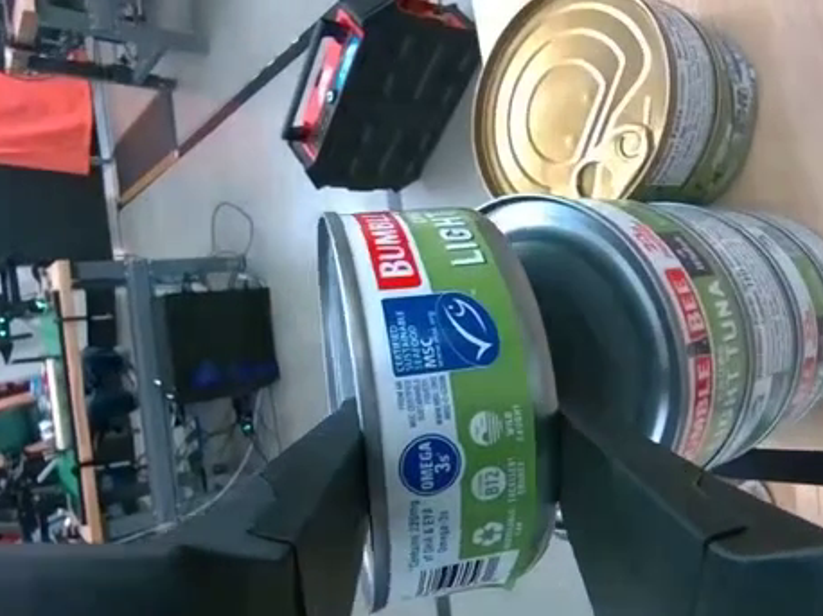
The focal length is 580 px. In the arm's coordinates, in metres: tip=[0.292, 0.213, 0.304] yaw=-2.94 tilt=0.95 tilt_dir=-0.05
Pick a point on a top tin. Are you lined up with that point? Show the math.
Top tin: pixel (577, 90)
Where the gripper would land if lowered straight down: (818, 341)
Gap right in the picture ≈ -0.055 m
Gap up in the picture ≈ 0.087 m
Picture right, in the arm's axes = (cos(yaw), sin(yaw)) = (cos(-2.94), sin(-2.94)) = (-0.980, -0.200)
Picture up, in the arm's axes = (-sin(yaw), cos(yaw)) = (0.200, -0.980)
Move = gap right × picture right + gap up × picture up = -0.055 × (-0.980, -0.200) + 0.087 × (0.200, -0.980) = (0.071, -0.074) m
Goal = tip + move = (0.292, 0.213) + (0.071, -0.074) = (0.363, 0.139) m
Length of the move = √(0.071² + (-0.074)²) = 0.103 m
Lined up (within 0.02 m)? 0.103 ≥ 0.02, so no
